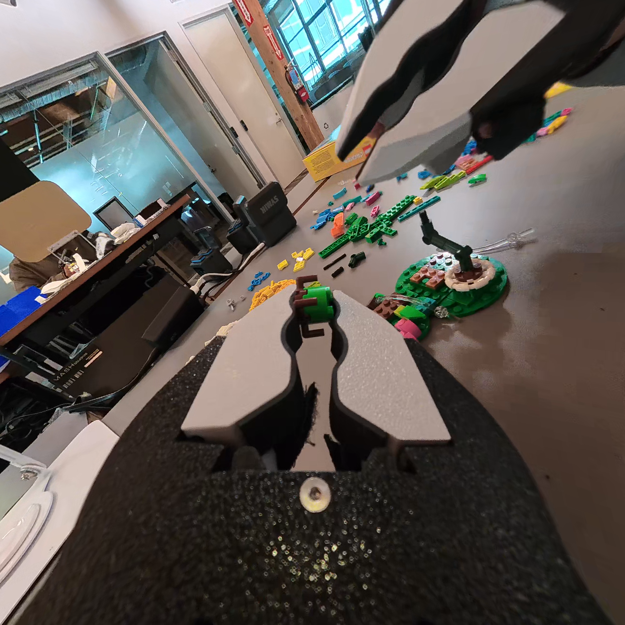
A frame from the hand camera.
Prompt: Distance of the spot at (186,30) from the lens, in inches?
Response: 138.4 inches.

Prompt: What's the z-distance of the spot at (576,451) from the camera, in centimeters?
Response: 10.4 centimeters.

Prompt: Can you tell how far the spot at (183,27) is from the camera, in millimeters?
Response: 3495 millimeters.

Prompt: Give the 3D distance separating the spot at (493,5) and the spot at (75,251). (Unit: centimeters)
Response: 185.6 centimeters.

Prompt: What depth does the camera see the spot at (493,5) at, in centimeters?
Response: 12.3 centimeters.

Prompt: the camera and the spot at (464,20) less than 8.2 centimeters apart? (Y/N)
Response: N.

